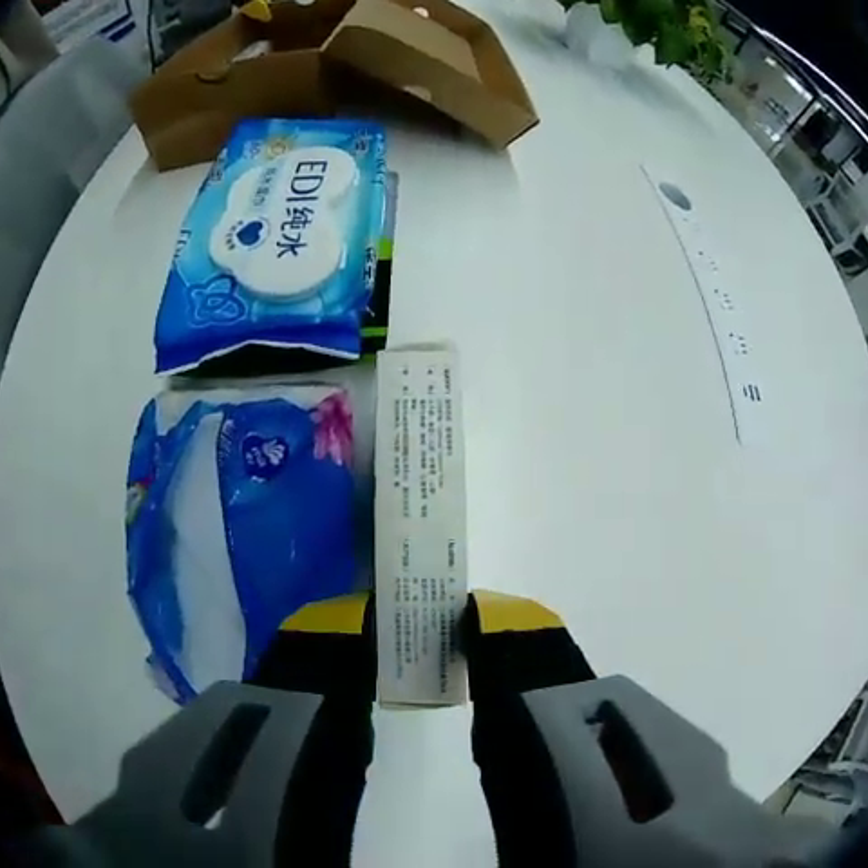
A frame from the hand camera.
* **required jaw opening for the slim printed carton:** 2.7 cm.
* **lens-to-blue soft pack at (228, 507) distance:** 10.6 cm.
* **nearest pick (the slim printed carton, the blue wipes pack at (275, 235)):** The slim printed carton.
